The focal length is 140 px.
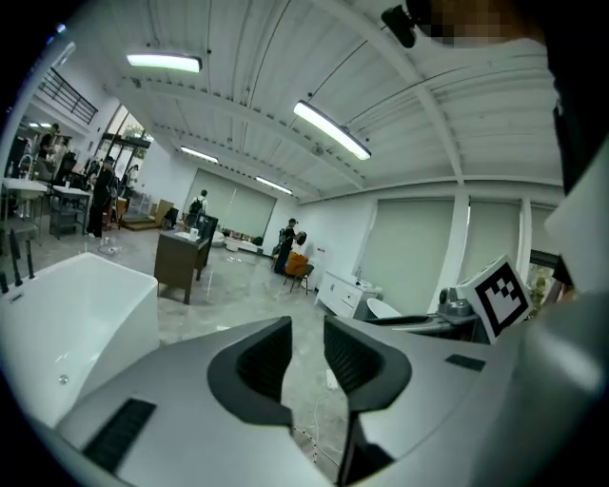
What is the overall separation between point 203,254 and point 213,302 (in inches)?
33.04

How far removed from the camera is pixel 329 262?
12.016ft

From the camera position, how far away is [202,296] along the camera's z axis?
1.671 m

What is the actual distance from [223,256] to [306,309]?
286.6cm

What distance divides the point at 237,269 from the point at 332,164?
3113mm

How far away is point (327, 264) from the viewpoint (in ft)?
12.115

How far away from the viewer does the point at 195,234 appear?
4.614 feet

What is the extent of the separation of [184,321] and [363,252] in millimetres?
3144

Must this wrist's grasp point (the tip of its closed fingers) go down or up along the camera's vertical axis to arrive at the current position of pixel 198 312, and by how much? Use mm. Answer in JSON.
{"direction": "down", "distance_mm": 715}

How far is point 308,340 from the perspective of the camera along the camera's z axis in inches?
65.47

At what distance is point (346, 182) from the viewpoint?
11.020ft

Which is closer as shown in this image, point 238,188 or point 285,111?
point 285,111

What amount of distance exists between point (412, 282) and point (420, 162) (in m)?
1.951

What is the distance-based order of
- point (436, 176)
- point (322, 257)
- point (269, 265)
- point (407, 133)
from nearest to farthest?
point (407, 133), point (436, 176), point (322, 257), point (269, 265)

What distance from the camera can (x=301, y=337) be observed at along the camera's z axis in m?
1.676

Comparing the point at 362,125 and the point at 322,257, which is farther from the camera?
the point at 322,257

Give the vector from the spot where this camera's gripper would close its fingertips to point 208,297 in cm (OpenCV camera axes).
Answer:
(-139.3, 66.5, 161.5)

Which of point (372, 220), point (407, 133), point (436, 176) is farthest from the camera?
point (372, 220)

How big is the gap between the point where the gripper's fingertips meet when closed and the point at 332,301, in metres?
2.695

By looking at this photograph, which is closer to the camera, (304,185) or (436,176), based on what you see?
(436,176)

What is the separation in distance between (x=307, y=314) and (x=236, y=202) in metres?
4.576

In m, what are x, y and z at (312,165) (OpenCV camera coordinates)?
(0.102, -1.900, 3.129)

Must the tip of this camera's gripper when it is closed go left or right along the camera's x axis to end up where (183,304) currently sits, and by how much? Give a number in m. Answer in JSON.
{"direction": "left", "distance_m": 1.486}

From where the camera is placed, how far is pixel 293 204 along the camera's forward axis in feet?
17.854

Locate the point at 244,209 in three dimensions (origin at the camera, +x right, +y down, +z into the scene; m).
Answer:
(-2.366, -1.338, 4.996)

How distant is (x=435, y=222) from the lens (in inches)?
74.81

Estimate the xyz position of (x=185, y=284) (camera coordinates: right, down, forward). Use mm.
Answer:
(-1412, 448, 1336)
